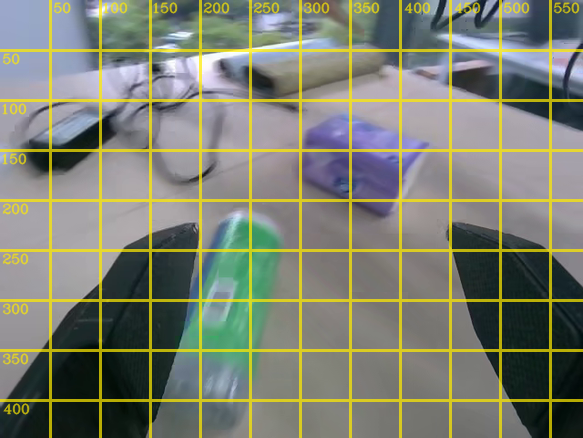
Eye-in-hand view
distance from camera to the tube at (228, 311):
21 cm
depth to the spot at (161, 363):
7 cm
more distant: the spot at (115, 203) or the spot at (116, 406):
the spot at (115, 203)
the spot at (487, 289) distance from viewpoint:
8 cm
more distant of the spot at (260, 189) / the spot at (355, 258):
the spot at (260, 189)
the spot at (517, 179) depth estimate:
45 cm
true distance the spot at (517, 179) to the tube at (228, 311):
42 cm
